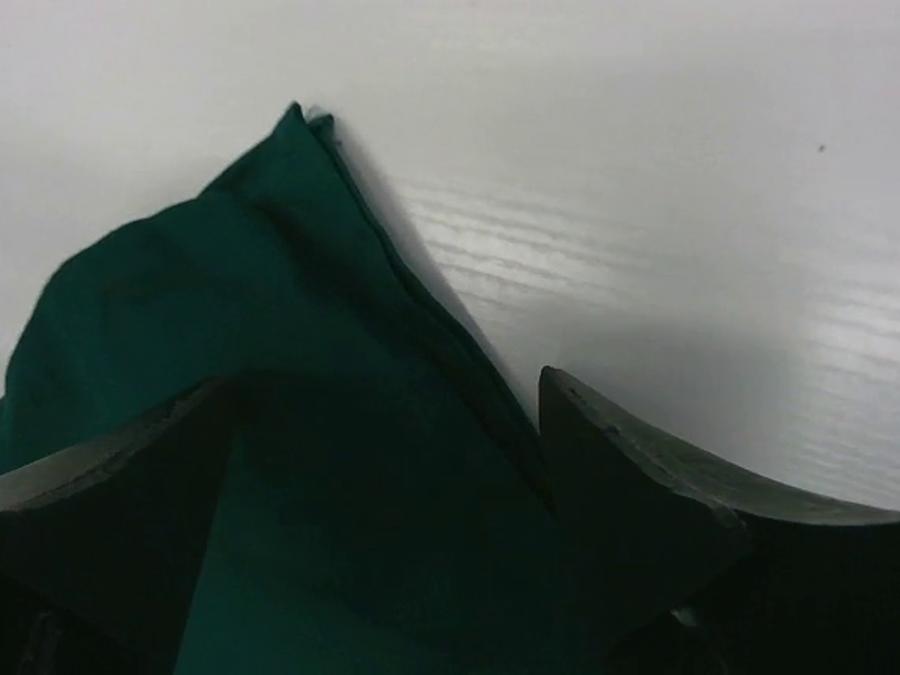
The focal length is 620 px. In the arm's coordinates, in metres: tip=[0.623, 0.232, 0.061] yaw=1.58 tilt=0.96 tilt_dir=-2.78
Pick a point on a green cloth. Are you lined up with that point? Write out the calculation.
Green cloth: pixel (388, 542)
Going straight down, the gripper lands at: (406, 378)
Offset right in the picture ≈ -0.004 m
Offset up in the picture ≈ -0.042 m
Picture right, in the arm's axes = (cos(yaw), sin(yaw)) = (cos(1.58), sin(1.58)) = (-0.009, 1.000)
Picture up, in the arm's axes = (-sin(yaw), cos(yaw)) = (-1.000, -0.009)
Move = offset right · picture right + offset up · picture up = -0.004 · (-0.009, 1.000) + (-0.042) · (-1.000, -0.009) = (0.042, -0.004) m
New position = tip + move = (0.623, 0.232) + (0.042, -0.004) = (0.665, 0.228) m
Distance to move = √(0.042² + (-0.004)²) = 0.042 m
Lined up (within 0.02 m)? 0.042 ≥ 0.02, so no
